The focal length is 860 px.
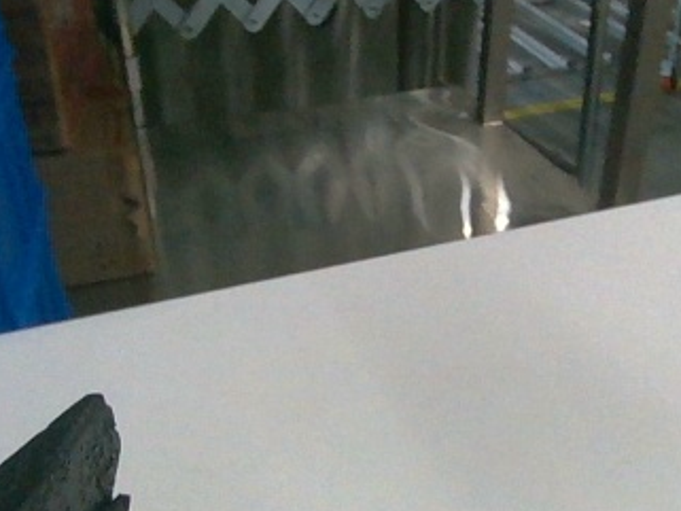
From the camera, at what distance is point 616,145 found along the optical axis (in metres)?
1.055

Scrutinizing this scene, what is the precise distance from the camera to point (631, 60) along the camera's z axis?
39.70 inches

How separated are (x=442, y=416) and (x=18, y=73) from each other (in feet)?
2.029

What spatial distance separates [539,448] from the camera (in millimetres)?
455

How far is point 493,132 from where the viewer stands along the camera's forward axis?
55.75 inches

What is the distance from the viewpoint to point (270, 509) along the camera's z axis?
1.409ft

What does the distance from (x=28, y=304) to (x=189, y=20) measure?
0.738 meters

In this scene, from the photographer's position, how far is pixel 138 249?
40.67 inches

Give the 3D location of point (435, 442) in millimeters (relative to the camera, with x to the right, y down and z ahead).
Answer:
(52, 101, 464)

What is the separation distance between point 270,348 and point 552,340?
176mm

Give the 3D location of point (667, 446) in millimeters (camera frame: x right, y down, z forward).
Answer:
(175, 103, 450)

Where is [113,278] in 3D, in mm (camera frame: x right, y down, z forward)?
(-269, 27, 1047)

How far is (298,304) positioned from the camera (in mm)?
576

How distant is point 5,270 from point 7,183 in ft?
0.310

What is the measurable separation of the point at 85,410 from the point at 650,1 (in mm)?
999

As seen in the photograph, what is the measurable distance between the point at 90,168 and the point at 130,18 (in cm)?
47.8

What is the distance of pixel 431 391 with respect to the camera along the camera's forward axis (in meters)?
0.499

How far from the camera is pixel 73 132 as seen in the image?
37.43 inches
